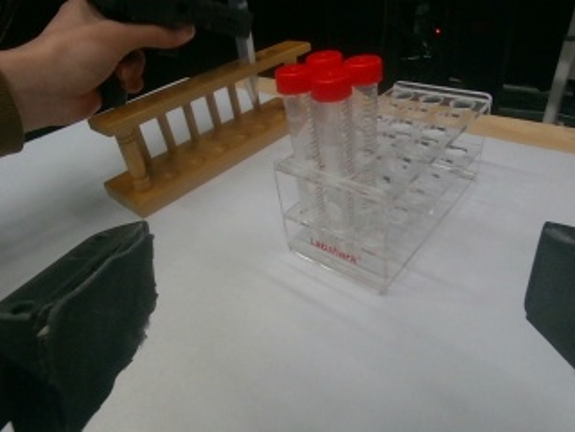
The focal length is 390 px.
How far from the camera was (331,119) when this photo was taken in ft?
0.692

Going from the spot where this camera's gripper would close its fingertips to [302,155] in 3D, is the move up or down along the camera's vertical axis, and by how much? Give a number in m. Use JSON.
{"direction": "up", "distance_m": 0.044}

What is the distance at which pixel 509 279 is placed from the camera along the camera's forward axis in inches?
9.30

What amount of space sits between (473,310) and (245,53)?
0.995ft

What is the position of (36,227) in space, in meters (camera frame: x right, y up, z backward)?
(-0.225, -0.010, -0.355)

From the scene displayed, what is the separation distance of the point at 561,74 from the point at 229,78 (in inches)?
58.76

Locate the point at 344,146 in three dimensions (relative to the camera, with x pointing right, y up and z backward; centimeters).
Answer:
(3.2, 3.9, -22.2)

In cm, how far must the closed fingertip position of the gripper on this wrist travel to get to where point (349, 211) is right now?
11.5

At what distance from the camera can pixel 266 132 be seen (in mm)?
421

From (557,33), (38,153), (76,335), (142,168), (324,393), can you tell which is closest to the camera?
(76,335)

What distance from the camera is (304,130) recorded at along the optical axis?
0.746ft

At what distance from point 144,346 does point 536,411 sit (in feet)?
0.683

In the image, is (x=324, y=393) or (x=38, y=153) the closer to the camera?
(x=324, y=393)

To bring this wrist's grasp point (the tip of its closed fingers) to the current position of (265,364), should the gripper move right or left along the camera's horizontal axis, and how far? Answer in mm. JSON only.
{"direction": "left", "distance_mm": 24}

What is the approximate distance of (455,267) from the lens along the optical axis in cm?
25.1

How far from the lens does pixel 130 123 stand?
1.005ft

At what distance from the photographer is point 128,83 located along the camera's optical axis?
33.8 cm

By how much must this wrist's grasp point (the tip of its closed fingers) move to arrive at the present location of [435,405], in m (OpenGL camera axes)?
(0.058, -0.084, -0.071)

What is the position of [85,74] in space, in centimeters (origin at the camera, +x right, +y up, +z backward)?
(-15.4, 10.8, -30.0)

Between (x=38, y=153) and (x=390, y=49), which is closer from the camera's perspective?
(x=38, y=153)

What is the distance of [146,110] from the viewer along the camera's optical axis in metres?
0.313

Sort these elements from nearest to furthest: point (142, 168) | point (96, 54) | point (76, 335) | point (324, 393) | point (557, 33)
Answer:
point (76, 335) < point (324, 393) < point (96, 54) < point (142, 168) < point (557, 33)

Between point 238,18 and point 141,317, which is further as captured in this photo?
point 238,18

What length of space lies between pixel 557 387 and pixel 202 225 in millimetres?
257

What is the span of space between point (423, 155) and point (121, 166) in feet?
1.081

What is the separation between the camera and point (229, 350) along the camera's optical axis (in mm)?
225

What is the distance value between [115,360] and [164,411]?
0.149 metres
